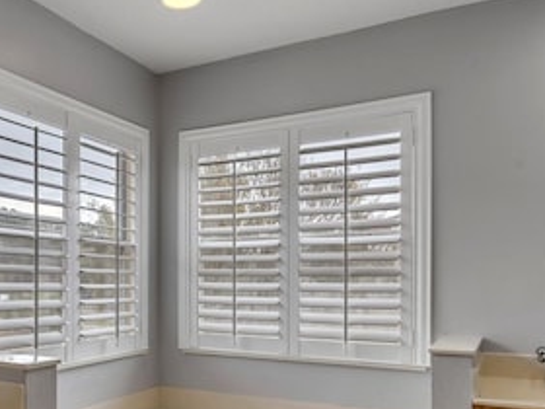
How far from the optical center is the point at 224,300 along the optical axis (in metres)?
3.27

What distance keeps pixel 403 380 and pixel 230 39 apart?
1913mm

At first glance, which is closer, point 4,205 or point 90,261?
point 4,205

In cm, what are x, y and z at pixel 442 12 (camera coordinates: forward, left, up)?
(310, -75, 87)

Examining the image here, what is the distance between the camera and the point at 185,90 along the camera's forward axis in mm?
3520

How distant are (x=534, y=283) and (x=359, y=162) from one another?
94 centimetres

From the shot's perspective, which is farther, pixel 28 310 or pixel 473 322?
pixel 473 322

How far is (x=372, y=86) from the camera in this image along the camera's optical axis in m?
3.15

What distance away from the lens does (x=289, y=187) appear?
127 inches

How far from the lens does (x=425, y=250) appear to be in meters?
2.97

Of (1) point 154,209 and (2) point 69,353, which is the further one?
(1) point 154,209

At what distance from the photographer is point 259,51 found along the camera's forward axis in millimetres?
3362

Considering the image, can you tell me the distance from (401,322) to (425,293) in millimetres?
174

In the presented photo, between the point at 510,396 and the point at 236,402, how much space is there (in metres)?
1.38

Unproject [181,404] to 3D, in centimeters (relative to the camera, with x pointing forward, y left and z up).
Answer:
(327, 52, -116)

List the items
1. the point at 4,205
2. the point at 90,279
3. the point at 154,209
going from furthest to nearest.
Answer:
the point at 154,209 > the point at 90,279 > the point at 4,205

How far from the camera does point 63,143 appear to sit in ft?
8.96

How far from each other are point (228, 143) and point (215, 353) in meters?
1.19

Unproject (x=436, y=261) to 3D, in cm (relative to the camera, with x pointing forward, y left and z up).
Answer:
(296, -75, -29)

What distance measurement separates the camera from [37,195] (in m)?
2.54

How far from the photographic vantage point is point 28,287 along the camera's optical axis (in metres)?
2.43

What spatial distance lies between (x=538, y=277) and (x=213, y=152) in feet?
5.60

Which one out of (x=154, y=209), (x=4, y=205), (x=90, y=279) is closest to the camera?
(x=4, y=205)
